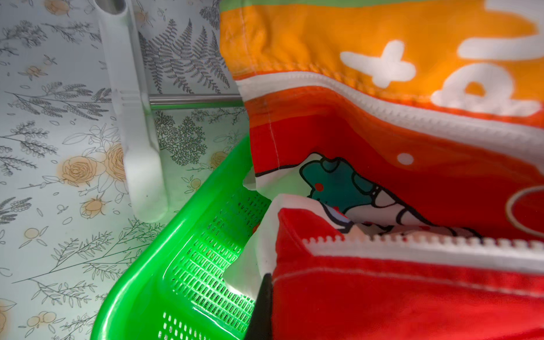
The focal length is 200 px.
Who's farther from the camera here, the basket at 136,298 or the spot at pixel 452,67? the basket at 136,298
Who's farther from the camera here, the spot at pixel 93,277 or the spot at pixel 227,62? the spot at pixel 93,277
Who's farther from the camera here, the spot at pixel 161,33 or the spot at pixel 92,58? the spot at pixel 161,33
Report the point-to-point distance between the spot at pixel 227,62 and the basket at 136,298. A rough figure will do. 179 mm
